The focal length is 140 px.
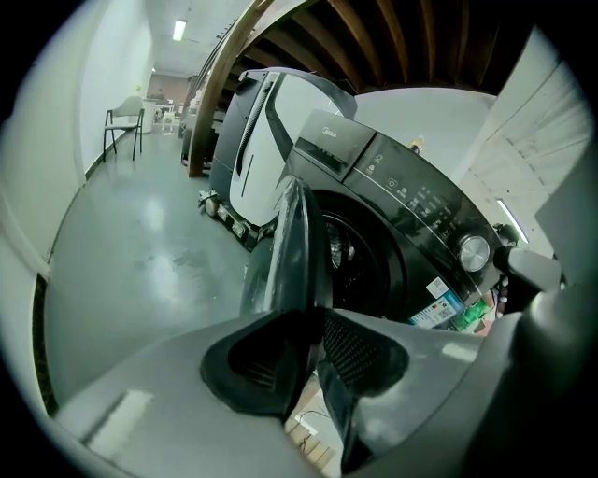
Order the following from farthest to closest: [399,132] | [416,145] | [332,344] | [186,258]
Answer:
[186,258]
[399,132]
[416,145]
[332,344]

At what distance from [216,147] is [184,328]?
1.02m

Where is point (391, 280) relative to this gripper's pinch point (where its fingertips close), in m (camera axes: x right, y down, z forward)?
(0.186, 0.034, 0.157)

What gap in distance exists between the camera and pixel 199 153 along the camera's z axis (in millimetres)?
1100

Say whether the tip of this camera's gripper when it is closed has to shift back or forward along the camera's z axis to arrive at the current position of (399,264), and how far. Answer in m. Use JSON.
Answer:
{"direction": "forward", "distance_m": 0.138}

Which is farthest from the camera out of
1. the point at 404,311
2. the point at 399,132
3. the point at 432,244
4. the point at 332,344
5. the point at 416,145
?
the point at 399,132

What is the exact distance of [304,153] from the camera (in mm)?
344

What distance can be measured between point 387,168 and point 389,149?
3.8 cm

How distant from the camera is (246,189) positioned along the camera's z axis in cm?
69.6

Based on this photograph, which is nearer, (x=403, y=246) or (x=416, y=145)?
(x=403, y=246)

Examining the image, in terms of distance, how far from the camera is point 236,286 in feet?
2.46

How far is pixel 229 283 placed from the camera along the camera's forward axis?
0.74 metres

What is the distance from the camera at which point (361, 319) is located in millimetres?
74

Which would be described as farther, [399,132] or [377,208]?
[399,132]

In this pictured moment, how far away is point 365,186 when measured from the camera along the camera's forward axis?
10.19 inches

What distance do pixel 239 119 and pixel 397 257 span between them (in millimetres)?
892

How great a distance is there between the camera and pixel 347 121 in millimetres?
250

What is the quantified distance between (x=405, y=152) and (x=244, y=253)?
0.95 meters

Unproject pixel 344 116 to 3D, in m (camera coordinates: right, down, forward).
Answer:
(0.212, -0.602, 0.539)

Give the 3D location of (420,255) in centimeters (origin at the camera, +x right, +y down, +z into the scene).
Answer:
(22.4, 2.9, 21.8)

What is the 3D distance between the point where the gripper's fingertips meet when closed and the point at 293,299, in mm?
18

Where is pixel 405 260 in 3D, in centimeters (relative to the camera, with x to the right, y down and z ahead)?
(20.6, 4.1, 23.7)

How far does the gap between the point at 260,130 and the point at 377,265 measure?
2.348ft

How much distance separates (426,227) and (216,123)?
72.71 inches

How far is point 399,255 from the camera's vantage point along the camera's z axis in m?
0.24

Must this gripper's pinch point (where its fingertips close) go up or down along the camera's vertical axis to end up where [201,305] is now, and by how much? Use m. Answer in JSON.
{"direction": "down", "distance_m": 0.278}

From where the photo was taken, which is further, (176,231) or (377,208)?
(176,231)
